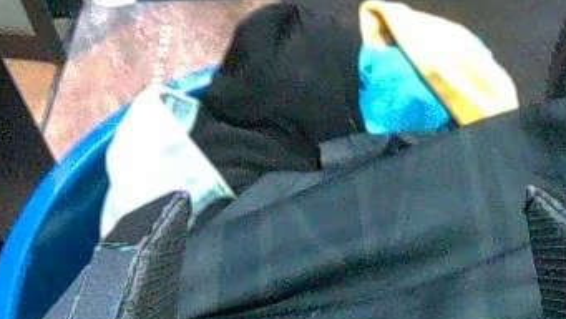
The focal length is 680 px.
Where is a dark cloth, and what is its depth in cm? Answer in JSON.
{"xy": [283, 93], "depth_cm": 37.2}
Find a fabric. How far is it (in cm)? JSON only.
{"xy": [395, 102], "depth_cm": 37.5}
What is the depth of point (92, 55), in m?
1.149
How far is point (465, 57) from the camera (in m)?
0.360
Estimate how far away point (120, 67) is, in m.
1.127
